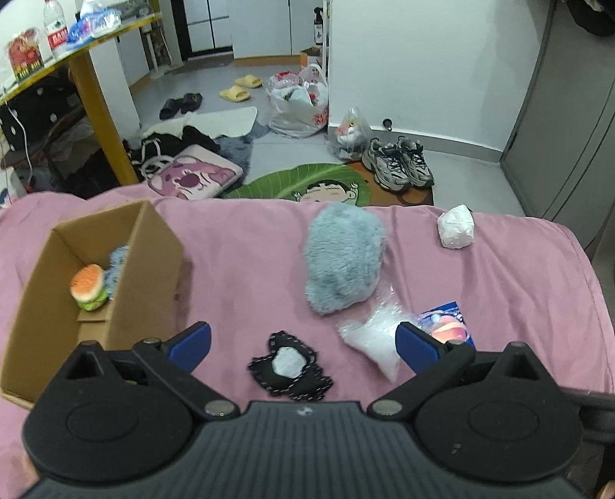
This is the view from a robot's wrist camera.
Let me know the depth of the white wad at <456, 227>. (Unit: m) Roughly is fine.
0.29
Let me know the depth of the pink cushion at <194, 177>. (Unit: m) Roughly is fine.
0.96
Let me know the depth of the black patch toy at <289, 364>. (Unit: m) Roughly is fine.
0.23
Let me know the depth of the pink bedspread at <250, 250>. (Unit: m) Roughly is fine.
0.32
Let me know the depth of the yellow-legged table at <92, 96>. (Unit: m) Roughly is fine.
0.61
